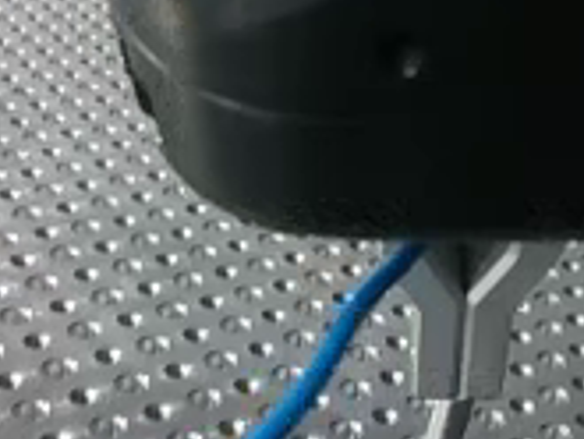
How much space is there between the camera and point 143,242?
371mm

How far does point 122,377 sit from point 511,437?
11.0 cm

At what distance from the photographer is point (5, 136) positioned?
1.396ft

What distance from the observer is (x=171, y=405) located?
0.290 m

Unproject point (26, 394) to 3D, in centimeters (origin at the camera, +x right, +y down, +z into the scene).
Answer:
(-6.9, 4.6, 28.5)

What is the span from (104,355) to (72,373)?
1.2 centimetres

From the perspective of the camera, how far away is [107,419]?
0.924 ft

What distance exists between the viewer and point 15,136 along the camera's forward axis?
1.400ft

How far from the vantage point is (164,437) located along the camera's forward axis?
277 millimetres

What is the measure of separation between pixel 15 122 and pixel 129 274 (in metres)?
0.123

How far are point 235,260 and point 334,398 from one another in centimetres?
8.0

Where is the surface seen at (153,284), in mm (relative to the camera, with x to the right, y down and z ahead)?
(-44, 21, 344)

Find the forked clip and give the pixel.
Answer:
(468,302)

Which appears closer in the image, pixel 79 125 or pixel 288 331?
pixel 288 331

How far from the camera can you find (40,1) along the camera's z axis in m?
0.574

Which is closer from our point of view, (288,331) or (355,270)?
(288,331)

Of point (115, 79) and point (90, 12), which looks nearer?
point (115, 79)

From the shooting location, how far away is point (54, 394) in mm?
287
